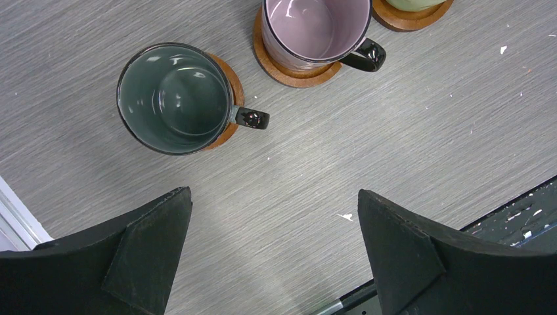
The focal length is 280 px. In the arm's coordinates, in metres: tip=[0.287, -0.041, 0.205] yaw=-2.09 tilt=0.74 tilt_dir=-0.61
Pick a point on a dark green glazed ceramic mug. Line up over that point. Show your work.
Dark green glazed ceramic mug: pixel (178, 109)
Where the gripper would land: (262, 152)
Gap right in the picture: about -0.090 m
Gap up in the picture: about 0.049 m
Picture right, in the arm's axes = (cos(yaw), sin(yaw)) = (cos(-2.09), sin(-2.09)) = (-0.496, -0.868)
Picture up, in the arm's axes = (-sin(yaw), cos(yaw)) = (0.868, -0.496)
Move = gap right * picture right + gap up * picture up = -0.090 * (-0.496, -0.868) + 0.049 * (0.868, -0.496) = (0.087, 0.054) m
Goal = tip + move = (0.287, -0.041) + (0.087, 0.054) = (0.374, 0.013) m
Length of the move = sqrt(0.087^2 + 0.054^2) = 0.102 m
Lined up to begin with (within 0.02 m)? 0.102 >= 0.02, so no
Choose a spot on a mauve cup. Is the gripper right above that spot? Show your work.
Mauve cup: pixel (314, 29)
Where the gripper would land: (262, 152)
Gap right in the picture: about 0.057 m
Gap up in the picture: about 0.135 m
Picture right, in the arm's axes = (cos(yaw), sin(yaw)) = (cos(-2.09), sin(-2.09)) = (-0.496, -0.868)
Picture up, in the arm's axes = (-sin(yaw), cos(yaw)) = (0.868, -0.496)
Move = gap right * picture right + gap up * picture up = 0.057 * (-0.496, -0.868) + 0.135 * (0.868, -0.496) = (0.089, -0.116) m
Goal = tip + move = (0.287, -0.041) + (0.089, -0.116) = (0.376, -0.157) m
Length of the move = sqrt(0.089^2 + (-0.116)^2) = 0.146 m
Lined up (within 0.02 m)? 0.146 >= 0.02, so no
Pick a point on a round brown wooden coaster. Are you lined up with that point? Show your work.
Round brown wooden coaster: pixel (296, 79)
Where the gripper would land: (262, 152)
Gap right in the picture: about 0.038 m
Gap up in the picture: about 0.083 m
Picture right, in the arm's axes = (cos(yaw), sin(yaw)) = (cos(-2.09), sin(-2.09)) = (-0.496, -0.868)
Picture up, in the arm's axes = (-sin(yaw), cos(yaw)) = (0.868, -0.496)
Move = gap right * picture right + gap up * picture up = 0.038 * (-0.496, -0.868) + 0.083 * (0.868, -0.496) = (0.053, -0.074) m
Goal = tip + move = (0.287, -0.041) + (0.053, -0.074) = (0.340, -0.115) m
Length of the move = sqrt(0.053^2 + (-0.074)^2) = 0.091 m
Lined up (within 0.02 m)? 0.091 >= 0.02, so no
